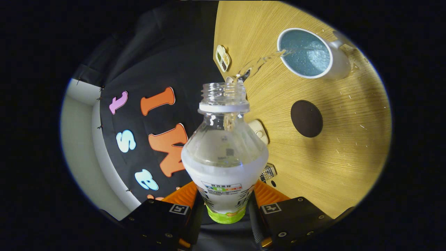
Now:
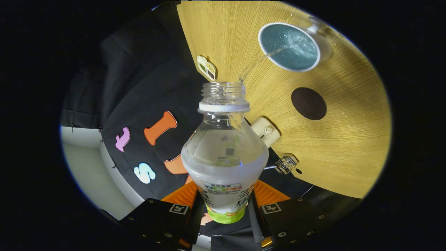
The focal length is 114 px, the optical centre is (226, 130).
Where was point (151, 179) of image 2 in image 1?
[130, 149]
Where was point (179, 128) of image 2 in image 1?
[175, 106]
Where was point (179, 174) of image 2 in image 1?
[159, 151]
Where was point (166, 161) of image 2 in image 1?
[150, 135]
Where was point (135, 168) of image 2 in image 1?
[118, 134]
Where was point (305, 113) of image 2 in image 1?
[299, 128]
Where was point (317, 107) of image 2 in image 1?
[313, 125]
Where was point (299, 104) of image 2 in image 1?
[297, 116]
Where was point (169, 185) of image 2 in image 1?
[145, 160]
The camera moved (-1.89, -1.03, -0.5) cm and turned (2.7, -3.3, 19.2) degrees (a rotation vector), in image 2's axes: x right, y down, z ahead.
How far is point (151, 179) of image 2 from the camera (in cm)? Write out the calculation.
Match in image 1: (130, 149)
Lens distortion: too large to triangulate
Estimated depth ~ 69.0 cm
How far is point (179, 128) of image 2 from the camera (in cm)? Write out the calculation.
Match in image 1: (175, 106)
Lens distortion: too large to triangulate
Estimated depth ~ 72.5 cm
